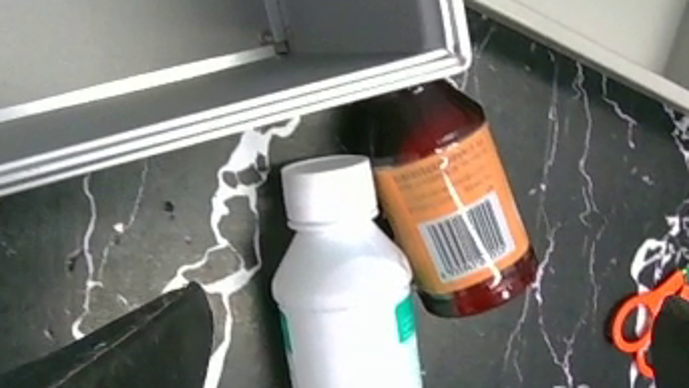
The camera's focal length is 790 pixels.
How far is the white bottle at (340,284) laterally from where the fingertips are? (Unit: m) left: 0.028 m
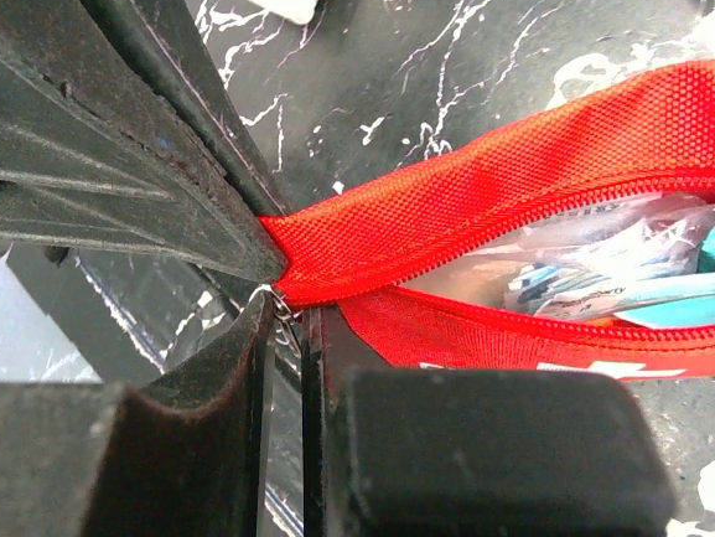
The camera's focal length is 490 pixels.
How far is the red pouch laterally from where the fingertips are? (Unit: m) right: 0.080 m
